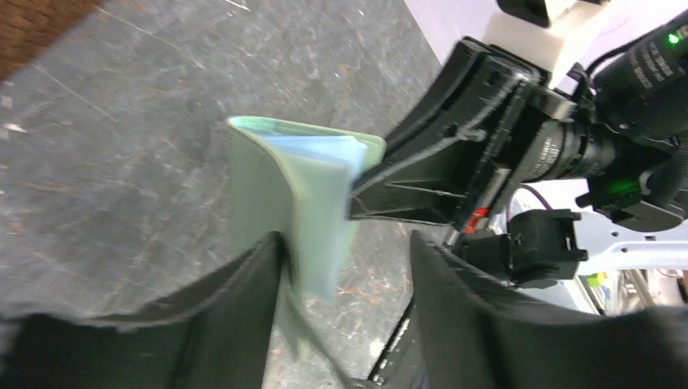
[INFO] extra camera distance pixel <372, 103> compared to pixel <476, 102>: 29.1 centimetres
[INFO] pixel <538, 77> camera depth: 17.2 centimetres
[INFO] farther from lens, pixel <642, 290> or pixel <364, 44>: pixel <642, 290>
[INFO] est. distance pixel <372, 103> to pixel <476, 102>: 30.2 centimetres
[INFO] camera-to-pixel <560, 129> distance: 20.5 centimetres
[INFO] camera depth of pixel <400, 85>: 52.8 centimetres
